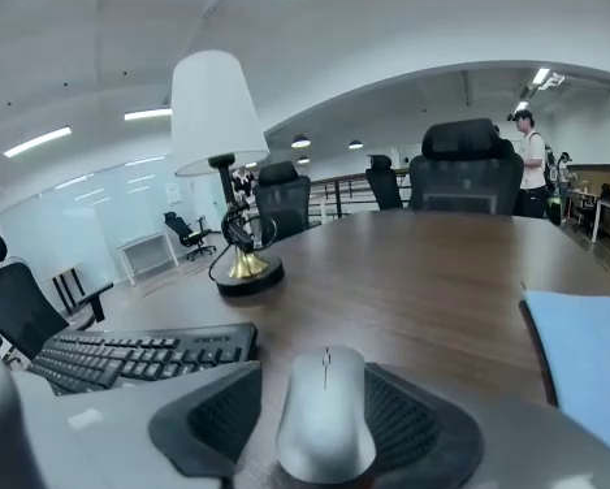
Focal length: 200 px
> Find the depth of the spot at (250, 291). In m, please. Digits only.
0.311
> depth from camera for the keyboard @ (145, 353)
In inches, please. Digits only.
6.3
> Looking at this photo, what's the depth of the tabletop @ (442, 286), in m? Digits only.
0.233
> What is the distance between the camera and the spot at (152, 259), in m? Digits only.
3.857
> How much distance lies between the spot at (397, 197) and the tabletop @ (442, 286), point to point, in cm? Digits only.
208.8
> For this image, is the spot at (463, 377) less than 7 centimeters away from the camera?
No
